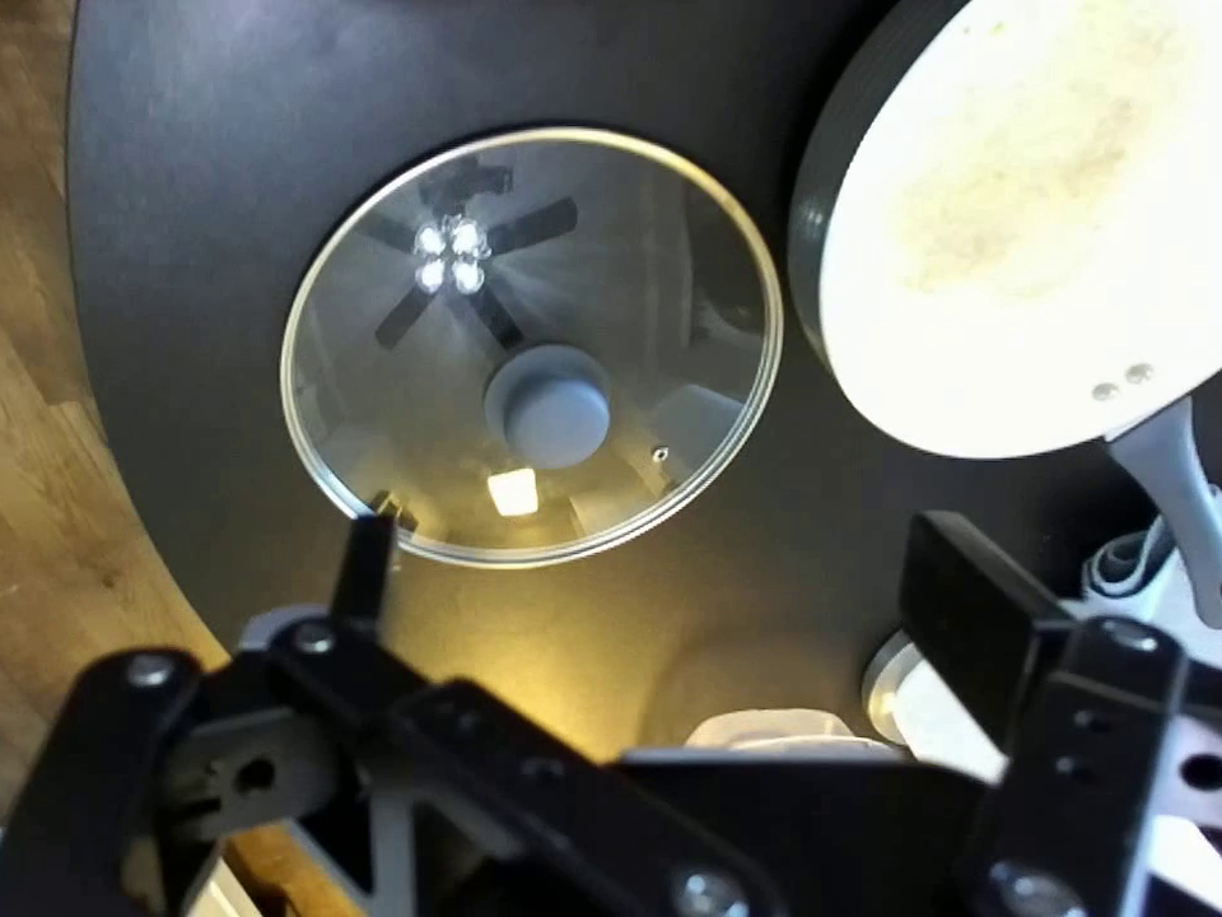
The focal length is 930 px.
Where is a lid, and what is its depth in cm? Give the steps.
Position in the image: (533, 335)
Opposite edges: (290, 434), (770, 262)
Span in the image = √((770 − 290)² + (434 − 262)²) = 510 px
Real span ≈ 26.2 cm
Distance = focal length × real span ÷ span in the image = 930 × 26.2 ÷ 510 = 47.8 cm
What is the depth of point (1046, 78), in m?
0.44
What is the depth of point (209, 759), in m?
0.11
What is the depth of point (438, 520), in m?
0.55
